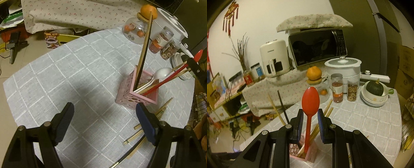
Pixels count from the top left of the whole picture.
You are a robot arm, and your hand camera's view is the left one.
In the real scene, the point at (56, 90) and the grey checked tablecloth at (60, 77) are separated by 41 mm, point to point.
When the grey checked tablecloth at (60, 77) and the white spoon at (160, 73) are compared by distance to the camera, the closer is the white spoon.
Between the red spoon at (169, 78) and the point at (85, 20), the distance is 539 mm.
